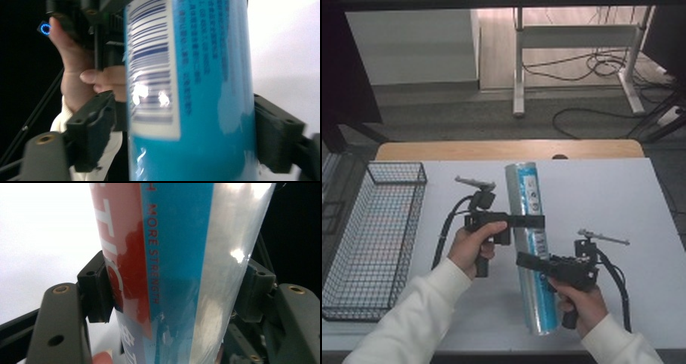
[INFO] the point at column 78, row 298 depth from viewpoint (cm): 7.0
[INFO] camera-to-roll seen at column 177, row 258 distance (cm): 5.8
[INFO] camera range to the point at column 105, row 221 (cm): 6.1
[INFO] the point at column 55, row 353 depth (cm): 4.7
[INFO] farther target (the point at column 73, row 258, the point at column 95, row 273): point at column 73, row 258
